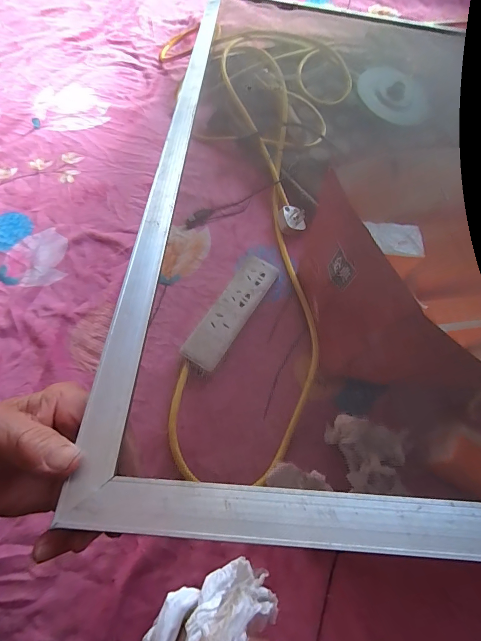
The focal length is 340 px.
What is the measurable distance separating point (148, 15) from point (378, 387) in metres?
1.05

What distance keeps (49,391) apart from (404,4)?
1384mm

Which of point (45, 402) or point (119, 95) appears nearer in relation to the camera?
point (45, 402)

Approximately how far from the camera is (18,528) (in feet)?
1.20

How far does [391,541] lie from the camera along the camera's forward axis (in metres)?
0.18

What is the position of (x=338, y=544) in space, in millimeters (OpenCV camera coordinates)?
(51, 118, 178)

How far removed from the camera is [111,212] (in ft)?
1.90

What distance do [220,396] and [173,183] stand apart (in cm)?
26.4

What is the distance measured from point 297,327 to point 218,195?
295mm

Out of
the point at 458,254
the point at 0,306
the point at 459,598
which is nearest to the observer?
the point at 459,598

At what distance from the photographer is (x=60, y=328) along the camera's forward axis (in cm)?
47.4

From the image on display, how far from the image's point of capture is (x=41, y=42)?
76.8 cm

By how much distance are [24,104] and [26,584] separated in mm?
807

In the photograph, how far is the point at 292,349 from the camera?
478mm

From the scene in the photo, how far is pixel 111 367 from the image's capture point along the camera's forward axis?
0.781 ft

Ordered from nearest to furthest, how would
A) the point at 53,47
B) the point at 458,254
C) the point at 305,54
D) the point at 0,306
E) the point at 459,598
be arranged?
1. the point at 459,598
2. the point at 458,254
3. the point at 0,306
4. the point at 305,54
5. the point at 53,47

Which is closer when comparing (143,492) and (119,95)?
(143,492)

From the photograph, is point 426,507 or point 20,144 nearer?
point 426,507

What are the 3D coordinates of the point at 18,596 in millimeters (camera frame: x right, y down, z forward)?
(-223, 278, 340)

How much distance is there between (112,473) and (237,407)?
0.26m

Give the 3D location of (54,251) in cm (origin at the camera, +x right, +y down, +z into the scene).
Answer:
(-29.4, -10.9, 53.5)

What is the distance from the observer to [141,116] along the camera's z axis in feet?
2.24

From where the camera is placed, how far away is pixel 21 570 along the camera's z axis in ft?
1.15
